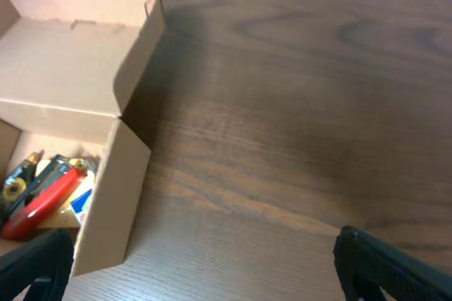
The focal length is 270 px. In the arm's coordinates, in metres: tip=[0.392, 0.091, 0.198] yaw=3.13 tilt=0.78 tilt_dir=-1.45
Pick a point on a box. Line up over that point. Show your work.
Box: pixel (44, 70)
Going straight down, the gripper lands at: (225, 247)
Gap right in the image ≈ -0.177 m
Gap up in the image ≈ 0.169 m
Image right, in the arm's axes = (cos(yaw), sin(yaw)) = (cos(3.13), sin(3.13)) = (-1.000, 0.012)
Image up, in the arm's axes = (-sin(yaw), cos(yaw)) = (-0.012, -1.000)
Move = gap right × image right + gap up × image up = -0.177 × (-1.000, 0.012) + 0.169 × (-0.012, -1.000) = (0.175, -0.171) m
New position = tip + move = (0.392, 0.091) + (0.175, -0.171) = (0.567, -0.080) m
Length of the move = √(0.175² + (-0.171)²) = 0.245 m
Already lined up (within 0.02 m)? 0.245 ≥ 0.02, so no
